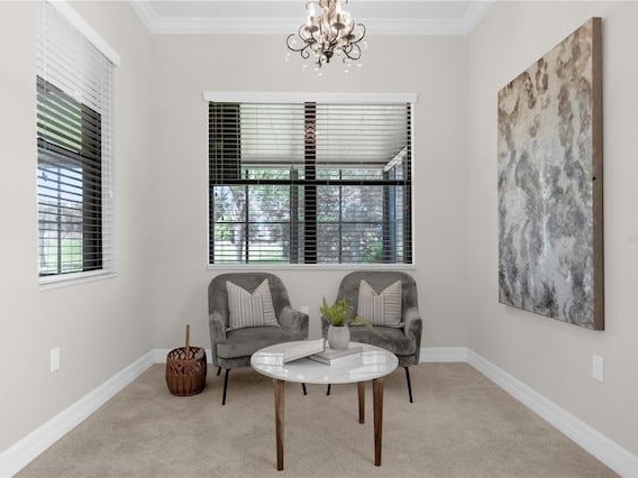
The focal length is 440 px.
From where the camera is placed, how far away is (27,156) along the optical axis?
2222mm

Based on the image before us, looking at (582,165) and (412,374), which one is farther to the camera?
(412,374)

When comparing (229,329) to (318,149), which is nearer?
(229,329)

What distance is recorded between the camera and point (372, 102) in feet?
13.4

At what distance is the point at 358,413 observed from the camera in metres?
2.72

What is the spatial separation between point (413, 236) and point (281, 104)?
5.67 feet

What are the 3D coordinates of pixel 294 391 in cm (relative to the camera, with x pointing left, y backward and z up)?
(18, -320, -111)

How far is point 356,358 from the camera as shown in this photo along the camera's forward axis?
2369 millimetres

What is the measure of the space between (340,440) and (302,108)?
113 inches

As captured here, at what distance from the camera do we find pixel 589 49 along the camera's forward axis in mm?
2328

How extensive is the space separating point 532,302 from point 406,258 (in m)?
1.41

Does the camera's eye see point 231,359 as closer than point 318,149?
Yes

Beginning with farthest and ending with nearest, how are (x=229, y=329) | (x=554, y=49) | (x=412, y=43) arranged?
1. (x=412, y=43)
2. (x=229, y=329)
3. (x=554, y=49)

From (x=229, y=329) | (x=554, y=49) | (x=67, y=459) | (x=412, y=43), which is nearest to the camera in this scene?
(x=67, y=459)

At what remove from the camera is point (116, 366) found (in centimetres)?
323

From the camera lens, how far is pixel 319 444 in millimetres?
2372

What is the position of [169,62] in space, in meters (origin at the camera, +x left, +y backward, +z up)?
(1.36, -3.97, 1.61)

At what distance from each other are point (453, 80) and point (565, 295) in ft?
7.77

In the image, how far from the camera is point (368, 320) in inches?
141

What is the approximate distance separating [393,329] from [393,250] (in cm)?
97

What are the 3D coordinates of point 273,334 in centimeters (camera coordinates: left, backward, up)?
(33, -315, -69)

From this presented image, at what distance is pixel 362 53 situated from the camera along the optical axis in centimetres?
403

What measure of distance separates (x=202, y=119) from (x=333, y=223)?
60.2 inches
